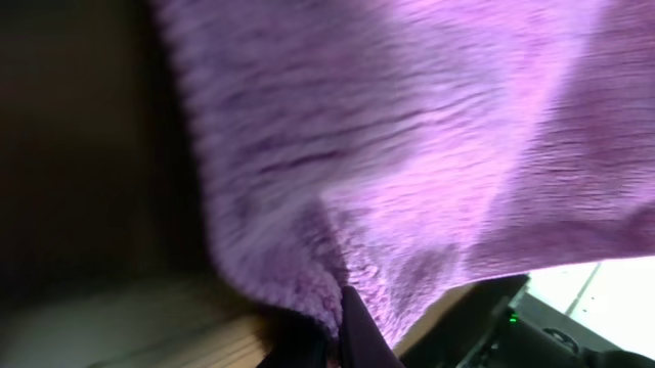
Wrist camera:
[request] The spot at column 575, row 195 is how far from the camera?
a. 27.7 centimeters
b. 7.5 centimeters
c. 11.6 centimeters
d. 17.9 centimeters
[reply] d
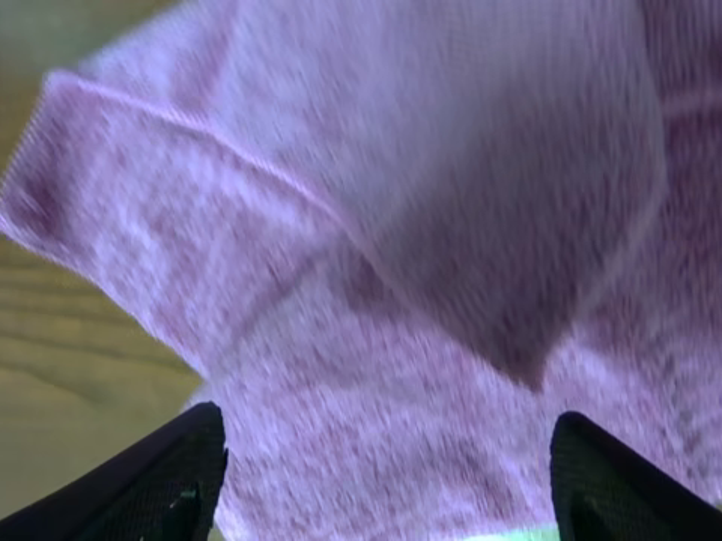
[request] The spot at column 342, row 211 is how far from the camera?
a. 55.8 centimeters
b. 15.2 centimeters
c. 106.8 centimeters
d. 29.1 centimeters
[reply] b
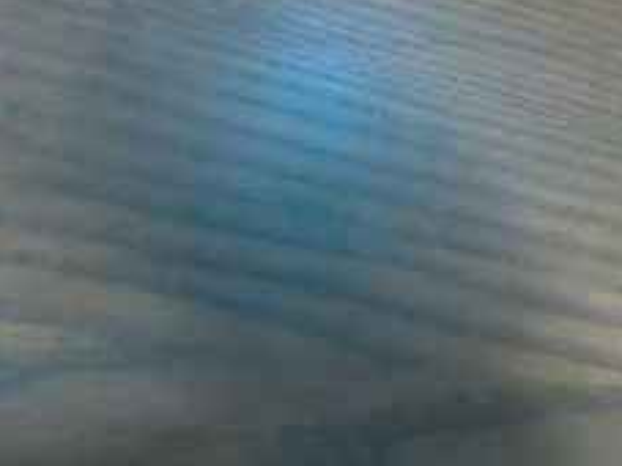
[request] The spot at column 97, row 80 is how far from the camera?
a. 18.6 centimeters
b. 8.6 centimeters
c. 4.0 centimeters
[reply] a
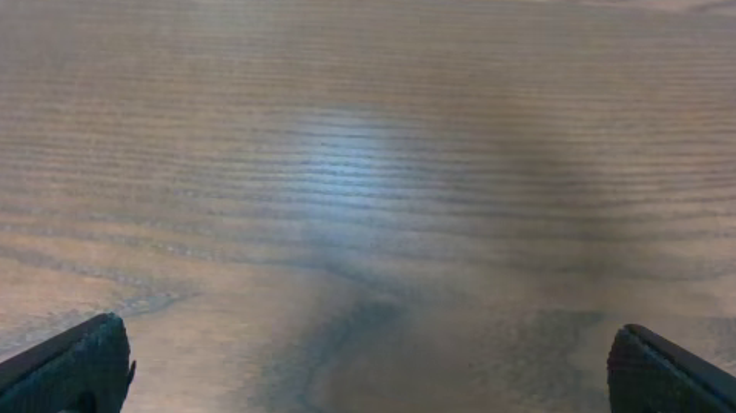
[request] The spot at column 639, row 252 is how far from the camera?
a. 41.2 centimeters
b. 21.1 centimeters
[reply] b
